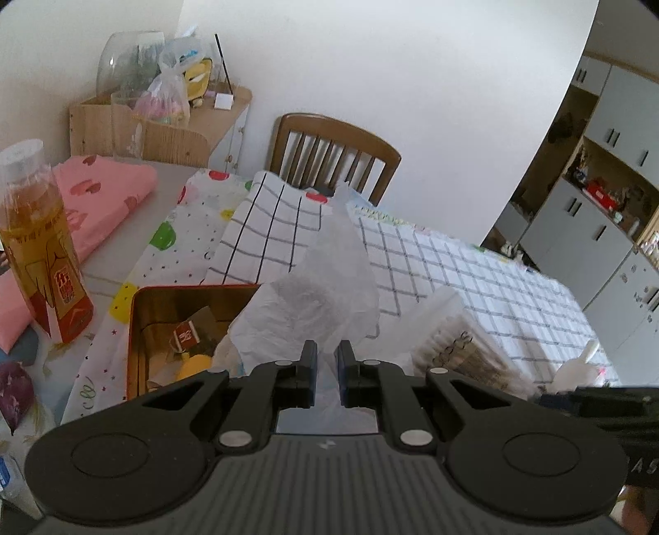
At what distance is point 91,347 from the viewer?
0.227 metres

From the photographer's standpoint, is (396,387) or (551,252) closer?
(396,387)

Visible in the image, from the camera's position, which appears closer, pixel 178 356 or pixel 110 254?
pixel 178 356

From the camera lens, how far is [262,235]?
43.5 cm

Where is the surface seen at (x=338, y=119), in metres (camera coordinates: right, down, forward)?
(0.041, -0.558, 1.017)

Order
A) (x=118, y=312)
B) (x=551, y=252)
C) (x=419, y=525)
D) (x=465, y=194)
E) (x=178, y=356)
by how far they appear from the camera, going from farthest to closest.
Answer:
1. (x=551, y=252)
2. (x=465, y=194)
3. (x=118, y=312)
4. (x=178, y=356)
5. (x=419, y=525)

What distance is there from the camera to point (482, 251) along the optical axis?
2.163 feet

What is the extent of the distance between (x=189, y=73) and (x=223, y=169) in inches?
11.93

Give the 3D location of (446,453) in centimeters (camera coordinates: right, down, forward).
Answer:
(2.5, 3.7, 5.3)

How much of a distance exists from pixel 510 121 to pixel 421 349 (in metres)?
1.389

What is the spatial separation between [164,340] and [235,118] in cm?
70.2

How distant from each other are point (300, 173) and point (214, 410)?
117.4 centimetres

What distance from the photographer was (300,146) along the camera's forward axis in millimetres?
1089

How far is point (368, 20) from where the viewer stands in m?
0.811

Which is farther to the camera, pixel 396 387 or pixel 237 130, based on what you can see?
pixel 237 130

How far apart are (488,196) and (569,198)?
1441mm

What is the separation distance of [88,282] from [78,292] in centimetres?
7.8

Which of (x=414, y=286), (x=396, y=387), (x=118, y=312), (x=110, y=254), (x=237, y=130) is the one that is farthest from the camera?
(x=237, y=130)

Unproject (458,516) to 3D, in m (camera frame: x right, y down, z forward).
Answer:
(0.022, 0.041, 0.036)

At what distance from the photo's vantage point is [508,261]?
0.677 m

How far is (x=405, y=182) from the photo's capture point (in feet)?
4.200

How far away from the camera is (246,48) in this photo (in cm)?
85.6

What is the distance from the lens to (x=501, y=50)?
0.851 m
